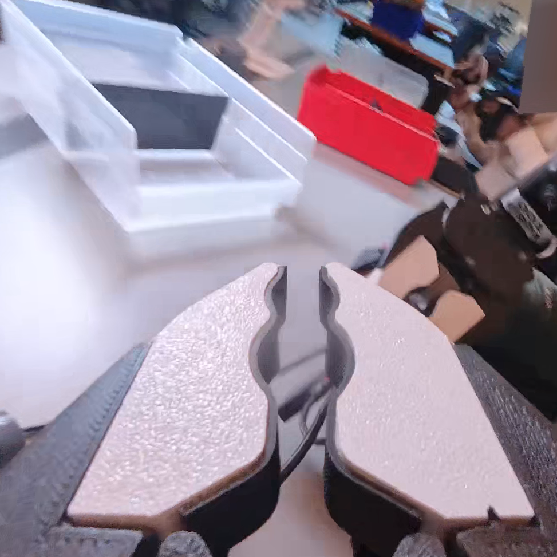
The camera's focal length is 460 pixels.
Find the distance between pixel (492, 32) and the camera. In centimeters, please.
It's 271.7 cm away.
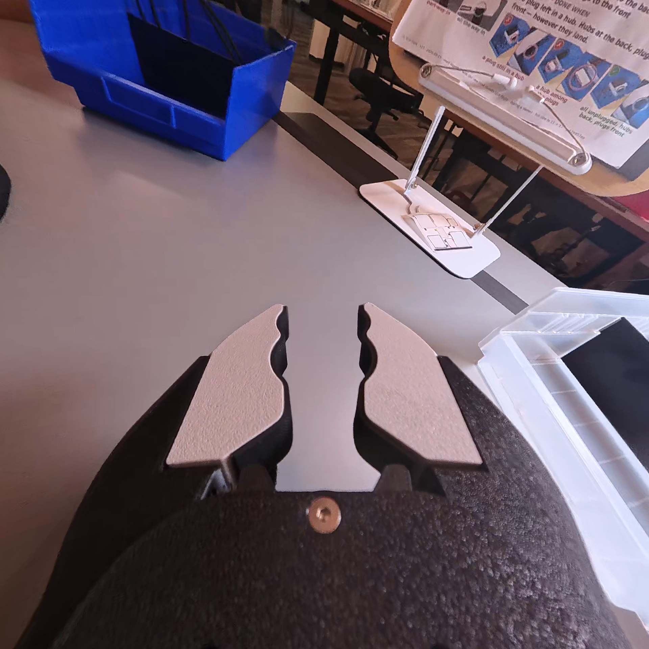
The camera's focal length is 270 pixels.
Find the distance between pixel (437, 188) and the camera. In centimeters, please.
It's 186.8 cm away.
